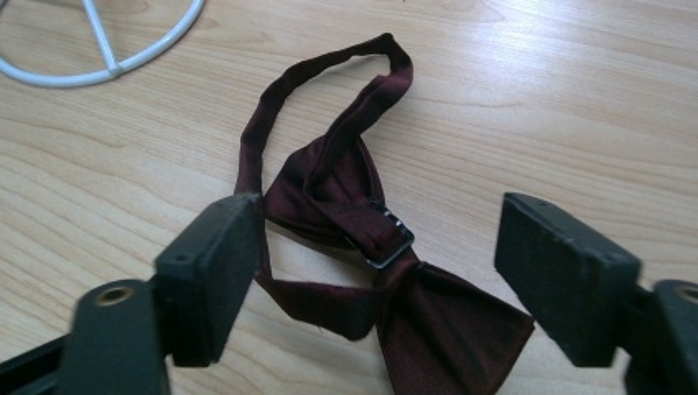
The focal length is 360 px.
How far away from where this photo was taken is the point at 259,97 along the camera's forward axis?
19.2cm

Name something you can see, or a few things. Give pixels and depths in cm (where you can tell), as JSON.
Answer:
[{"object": "metal clasp", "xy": [392, 242], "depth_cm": 13.5}, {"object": "bow tie", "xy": [362, 239]}]

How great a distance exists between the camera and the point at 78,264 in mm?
157

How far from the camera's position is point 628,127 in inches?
6.99

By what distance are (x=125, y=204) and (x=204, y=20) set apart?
0.407 feet

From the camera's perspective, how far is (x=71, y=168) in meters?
0.177

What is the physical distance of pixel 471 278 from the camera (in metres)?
0.149

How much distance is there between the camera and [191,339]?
0.220 feet

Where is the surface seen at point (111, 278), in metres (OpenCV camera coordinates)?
(-0.102, 0.035, 0.153)

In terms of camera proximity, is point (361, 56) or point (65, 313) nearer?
point (65, 313)

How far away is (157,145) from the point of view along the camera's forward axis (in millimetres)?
182

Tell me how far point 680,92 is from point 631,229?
0.291 feet

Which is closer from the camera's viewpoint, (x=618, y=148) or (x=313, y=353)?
(x=313, y=353)

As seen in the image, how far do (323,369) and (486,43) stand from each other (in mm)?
190

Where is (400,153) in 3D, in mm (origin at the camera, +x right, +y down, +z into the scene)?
(26, -21, 175)

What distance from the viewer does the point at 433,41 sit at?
20.5cm

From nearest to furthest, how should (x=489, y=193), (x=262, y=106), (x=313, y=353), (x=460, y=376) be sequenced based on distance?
(x=460, y=376)
(x=313, y=353)
(x=489, y=193)
(x=262, y=106)

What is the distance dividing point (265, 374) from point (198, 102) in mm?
140
